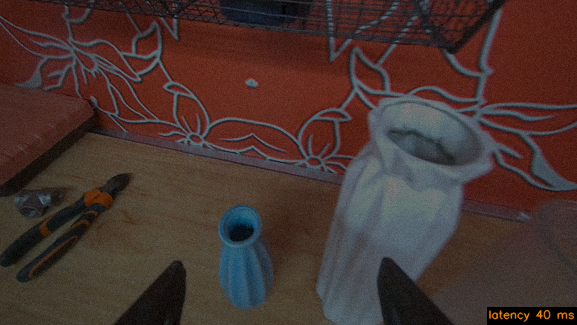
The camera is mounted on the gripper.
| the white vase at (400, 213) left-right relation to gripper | right |
